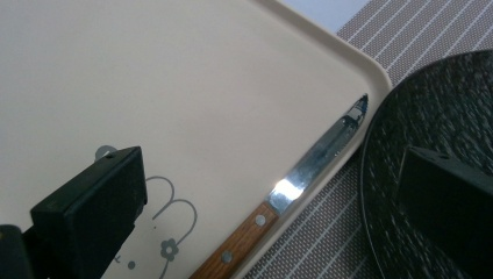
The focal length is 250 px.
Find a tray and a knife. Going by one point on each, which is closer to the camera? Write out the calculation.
Tray: pixel (216, 83), depth: about 19.1 cm
Knife: pixel (220, 266), depth: about 13.6 cm
Compare the depths: 13.6 < 19.1
Closer: knife
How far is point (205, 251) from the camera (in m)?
0.149
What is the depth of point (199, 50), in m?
0.203
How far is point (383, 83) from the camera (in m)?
0.174
